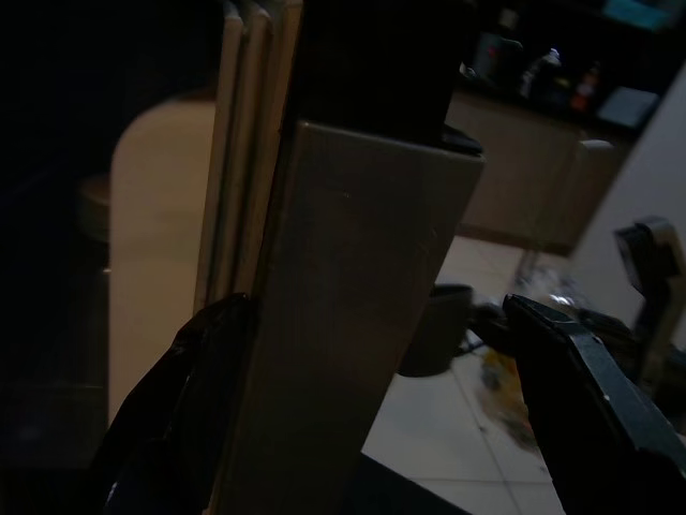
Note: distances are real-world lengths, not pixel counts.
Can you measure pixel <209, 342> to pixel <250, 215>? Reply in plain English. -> Just about 3.3 cm.
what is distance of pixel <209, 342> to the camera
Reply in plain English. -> 8.1 cm.
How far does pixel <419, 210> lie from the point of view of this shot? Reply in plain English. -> I'd say 9.9 cm.
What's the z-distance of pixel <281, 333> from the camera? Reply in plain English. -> Roughly 10.9 cm from the viewpoint.
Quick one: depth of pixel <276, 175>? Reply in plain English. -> Its depth is about 9.0 cm.
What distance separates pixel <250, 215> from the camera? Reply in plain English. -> It's about 10.2 cm away.
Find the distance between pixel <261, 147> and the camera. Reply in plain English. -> It's roughly 9.4 cm from the lens.
